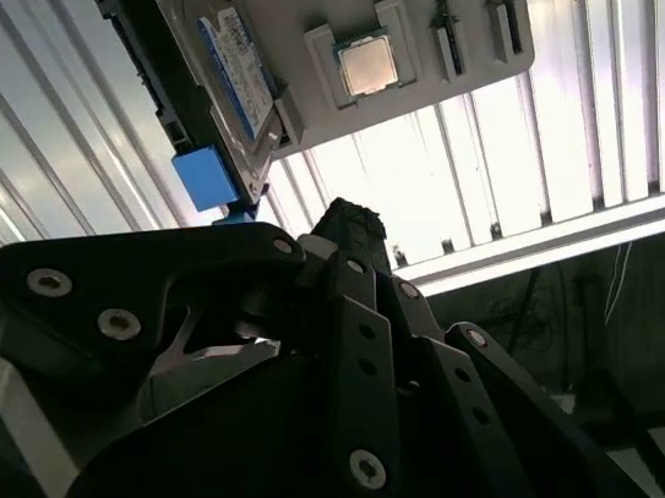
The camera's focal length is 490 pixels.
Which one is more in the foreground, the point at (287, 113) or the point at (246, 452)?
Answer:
point at (246, 452)
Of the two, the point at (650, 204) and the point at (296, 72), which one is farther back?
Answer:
point at (650, 204)
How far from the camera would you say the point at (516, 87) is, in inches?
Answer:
13.5
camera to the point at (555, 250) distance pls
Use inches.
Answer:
16.0
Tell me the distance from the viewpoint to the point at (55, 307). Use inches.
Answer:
2.7
